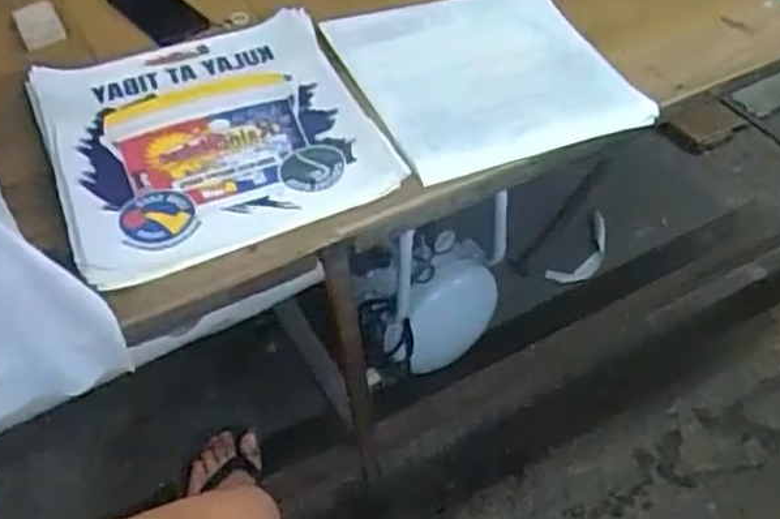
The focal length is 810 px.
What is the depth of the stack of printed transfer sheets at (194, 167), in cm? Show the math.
Endpoints: (70, 247), (400, 155)
Real size ≈ 39.4 cm
Apparent size = sqrt((400 - 70)^2 + (247 - 155)^2) = 343 px
Distance = focal length * real size / apparent size = 810 * 39.4 / 343 = 93.0 cm
